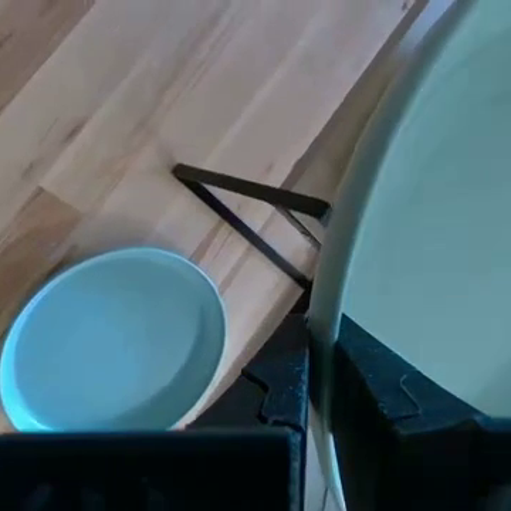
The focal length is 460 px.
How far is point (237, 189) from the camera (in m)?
0.30
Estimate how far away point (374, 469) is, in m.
0.07
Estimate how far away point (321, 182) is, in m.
0.47
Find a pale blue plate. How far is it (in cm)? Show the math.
Position in the image: (117, 338)
Endpoints: (6, 339), (224, 339)
Apparent span = 224 - 6 = 218 px
Physical span: about 18.2 cm
Distance from the camera = focal length * physical span / apparent span = 460 * 18.2 / 218 = 38.4 cm
